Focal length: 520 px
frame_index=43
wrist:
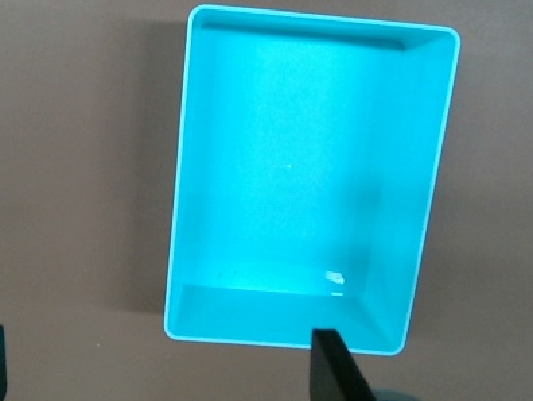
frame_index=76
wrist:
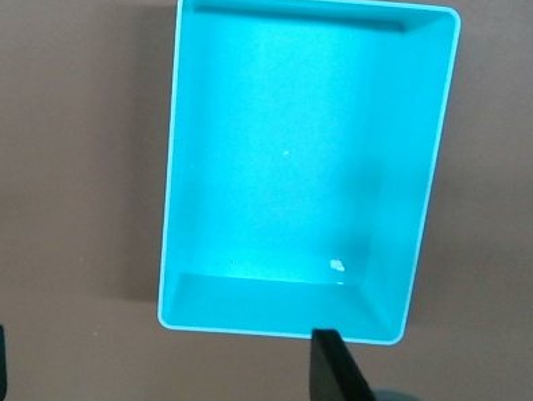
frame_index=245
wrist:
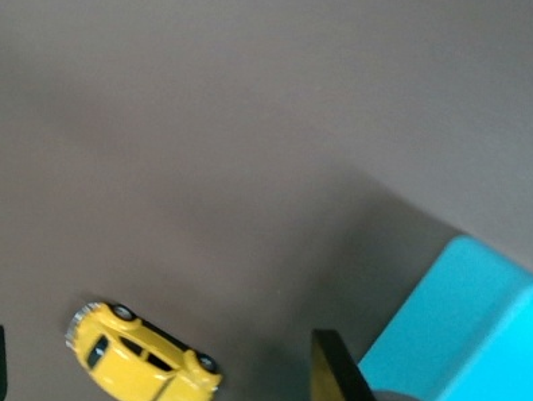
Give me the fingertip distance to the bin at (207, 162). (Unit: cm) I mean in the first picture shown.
42.1cm
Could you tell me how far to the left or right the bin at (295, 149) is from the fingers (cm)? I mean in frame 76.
12.2cm right
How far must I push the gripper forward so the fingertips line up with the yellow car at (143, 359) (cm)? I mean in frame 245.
16.5cm
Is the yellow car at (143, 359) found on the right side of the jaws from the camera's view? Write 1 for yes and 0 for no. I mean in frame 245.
0
